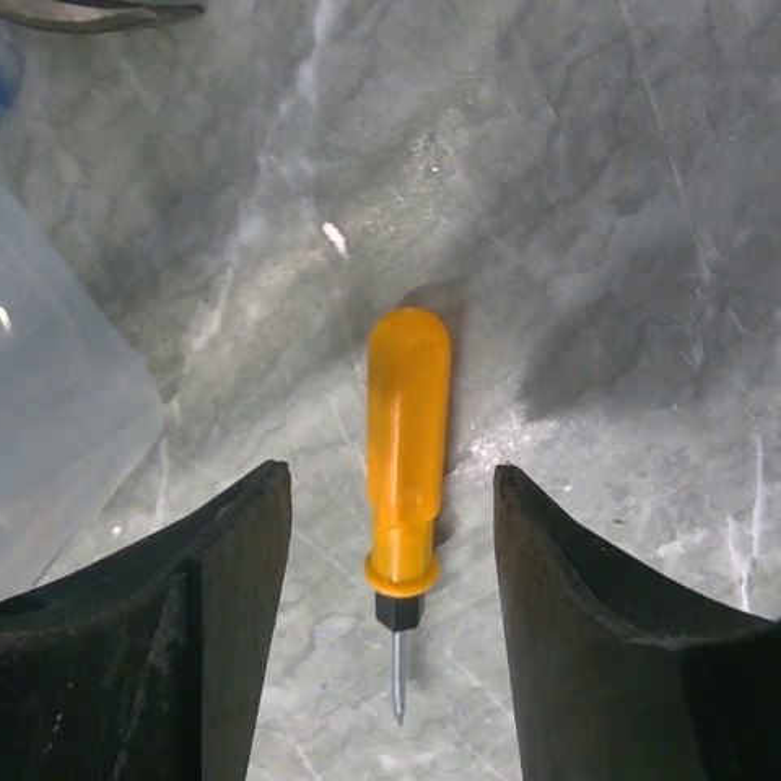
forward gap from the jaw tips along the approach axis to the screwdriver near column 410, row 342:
0.020 m.
